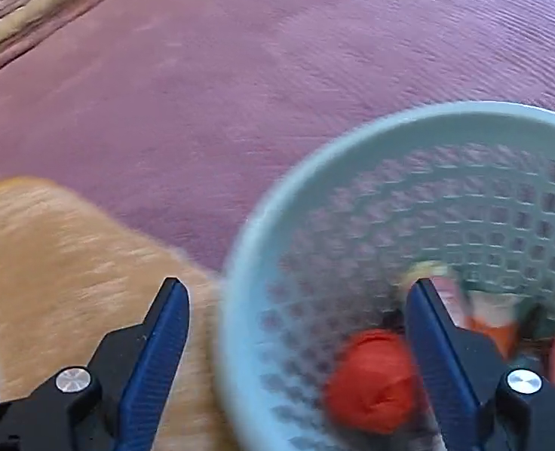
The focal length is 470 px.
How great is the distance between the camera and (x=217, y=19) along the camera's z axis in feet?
2.944

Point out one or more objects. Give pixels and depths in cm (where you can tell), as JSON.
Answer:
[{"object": "red crumpled plastic bag", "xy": [369, 387], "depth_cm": 30.0}, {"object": "pink-labelled bottle", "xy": [440, 283]}, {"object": "purple bed", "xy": [340, 27], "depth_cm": 72.4}, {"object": "orange-and-white plush blanket", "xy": [60, 260], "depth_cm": 28.8}]

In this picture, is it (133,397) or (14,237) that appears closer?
(133,397)

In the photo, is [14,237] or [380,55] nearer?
[14,237]

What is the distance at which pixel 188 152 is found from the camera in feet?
2.125

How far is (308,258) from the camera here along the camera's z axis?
1.026ft

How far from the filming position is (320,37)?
723 mm

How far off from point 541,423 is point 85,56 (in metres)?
1.183

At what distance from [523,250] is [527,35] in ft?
1.349

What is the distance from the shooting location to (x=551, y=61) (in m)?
0.524

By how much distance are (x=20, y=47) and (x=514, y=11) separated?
1.398 metres

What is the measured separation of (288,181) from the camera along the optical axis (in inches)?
11.61

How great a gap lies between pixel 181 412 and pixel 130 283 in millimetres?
88

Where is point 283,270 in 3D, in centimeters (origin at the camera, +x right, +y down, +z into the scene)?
(0.3, 2.8, 29.1)

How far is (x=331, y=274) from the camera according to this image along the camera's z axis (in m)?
0.339

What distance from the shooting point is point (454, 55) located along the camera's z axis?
0.592 metres

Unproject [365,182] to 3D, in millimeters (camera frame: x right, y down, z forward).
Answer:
(61, -30, 318)

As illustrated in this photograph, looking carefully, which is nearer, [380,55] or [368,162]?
[368,162]
